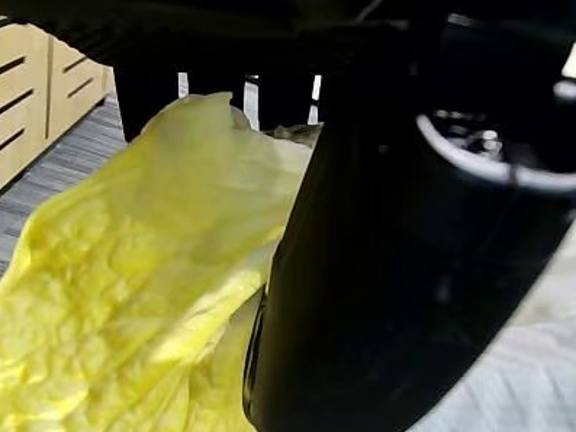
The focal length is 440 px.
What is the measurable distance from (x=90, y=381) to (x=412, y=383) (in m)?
0.070

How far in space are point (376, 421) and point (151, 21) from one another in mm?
71

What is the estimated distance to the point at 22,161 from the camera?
122.5 centimetres

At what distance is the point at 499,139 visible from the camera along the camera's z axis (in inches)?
1.97

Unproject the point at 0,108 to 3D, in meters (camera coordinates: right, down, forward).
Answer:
(-0.690, -0.260, 1.013)

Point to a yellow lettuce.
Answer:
[116,329]

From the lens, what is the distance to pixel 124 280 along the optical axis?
0.098 meters

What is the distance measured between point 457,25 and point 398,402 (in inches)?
2.18

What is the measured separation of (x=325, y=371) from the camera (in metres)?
0.069

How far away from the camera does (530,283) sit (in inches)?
2.20

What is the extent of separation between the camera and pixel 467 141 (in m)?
0.050

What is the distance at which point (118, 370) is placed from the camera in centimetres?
10.0

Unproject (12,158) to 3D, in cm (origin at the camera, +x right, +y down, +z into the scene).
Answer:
(-75.0, -15.6, 115.9)

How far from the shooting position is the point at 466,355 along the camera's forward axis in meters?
0.064

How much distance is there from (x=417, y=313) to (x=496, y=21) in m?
0.036
